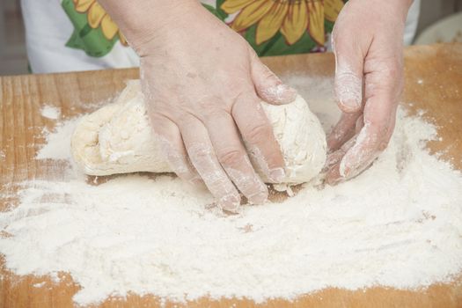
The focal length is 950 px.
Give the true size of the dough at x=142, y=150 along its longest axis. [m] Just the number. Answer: 0.240
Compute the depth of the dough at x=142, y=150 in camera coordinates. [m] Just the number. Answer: 0.899
